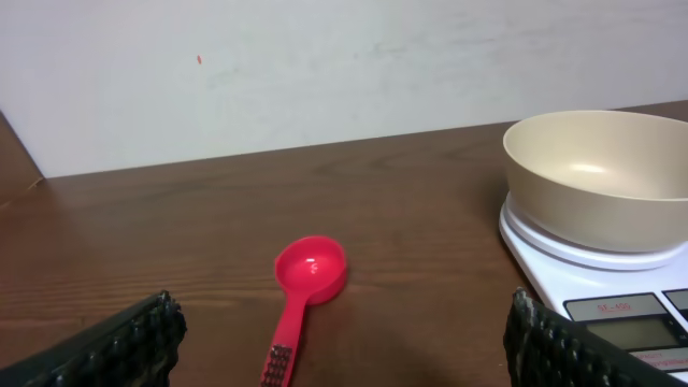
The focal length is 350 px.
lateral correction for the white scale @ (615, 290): right
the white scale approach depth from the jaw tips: 12.9 cm
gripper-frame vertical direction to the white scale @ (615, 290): down
